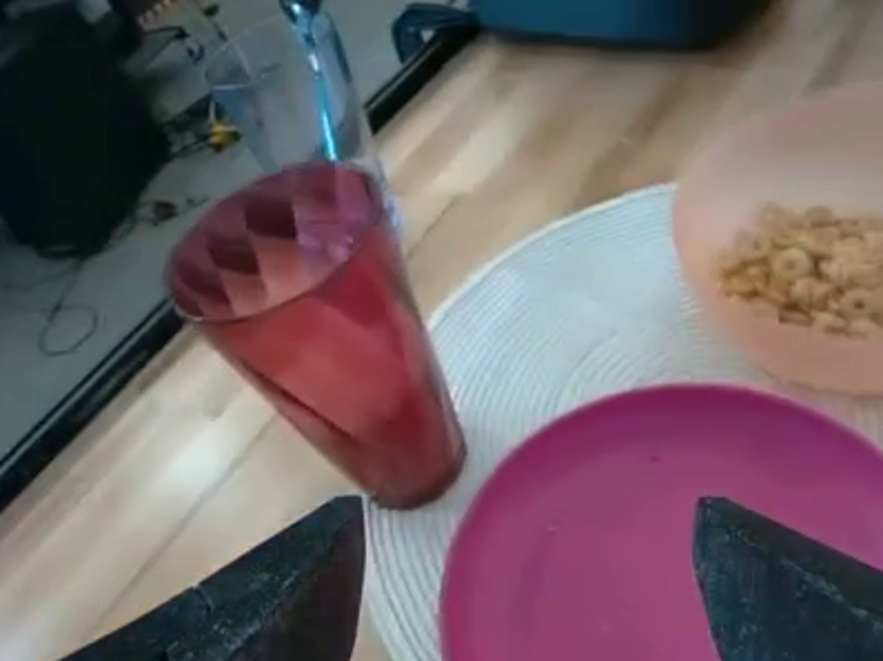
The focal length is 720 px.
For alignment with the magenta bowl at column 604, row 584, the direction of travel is right.
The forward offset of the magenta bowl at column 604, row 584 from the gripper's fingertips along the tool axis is 16.6 centimetres.
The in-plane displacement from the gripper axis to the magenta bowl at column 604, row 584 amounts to 4.9 centimetres right and 12.3 centimetres down.
